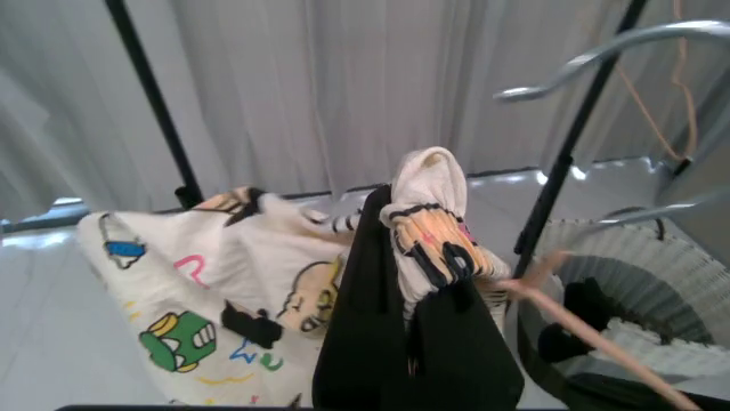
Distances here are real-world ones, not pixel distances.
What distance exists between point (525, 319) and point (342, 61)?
1.018m

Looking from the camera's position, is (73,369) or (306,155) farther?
(306,155)

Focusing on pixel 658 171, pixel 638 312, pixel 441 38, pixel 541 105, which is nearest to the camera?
pixel 638 312

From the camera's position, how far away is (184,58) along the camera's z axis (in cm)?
118.5

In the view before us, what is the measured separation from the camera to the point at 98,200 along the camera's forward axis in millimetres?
1432

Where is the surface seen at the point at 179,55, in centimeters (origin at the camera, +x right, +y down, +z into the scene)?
(-58.5, -48.6, 117.5)

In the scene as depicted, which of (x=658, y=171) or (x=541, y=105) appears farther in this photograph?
(x=658, y=171)

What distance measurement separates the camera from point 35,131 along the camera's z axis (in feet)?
3.900

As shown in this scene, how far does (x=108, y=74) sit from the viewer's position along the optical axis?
46.36 inches

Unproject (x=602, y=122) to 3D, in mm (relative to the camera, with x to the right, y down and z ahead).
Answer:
(1085, -381, 1655)

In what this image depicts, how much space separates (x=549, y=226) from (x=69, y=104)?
5.006ft

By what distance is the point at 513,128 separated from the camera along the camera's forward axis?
1640 mm

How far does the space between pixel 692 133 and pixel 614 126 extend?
36.7cm

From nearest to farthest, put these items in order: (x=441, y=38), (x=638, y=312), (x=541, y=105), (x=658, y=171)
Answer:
1. (x=638, y=312)
2. (x=441, y=38)
3. (x=541, y=105)
4. (x=658, y=171)

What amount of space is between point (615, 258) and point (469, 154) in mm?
736

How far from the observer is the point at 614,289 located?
109.8cm

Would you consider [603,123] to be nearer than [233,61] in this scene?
No

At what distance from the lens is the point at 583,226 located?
980mm

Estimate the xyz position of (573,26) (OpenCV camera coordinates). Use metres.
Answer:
(0.771, -0.660, 1.339)

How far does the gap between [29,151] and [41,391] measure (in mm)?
807

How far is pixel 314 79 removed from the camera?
51.58 inches

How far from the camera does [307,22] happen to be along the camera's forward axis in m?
1.178

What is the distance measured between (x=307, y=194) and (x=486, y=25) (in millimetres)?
990
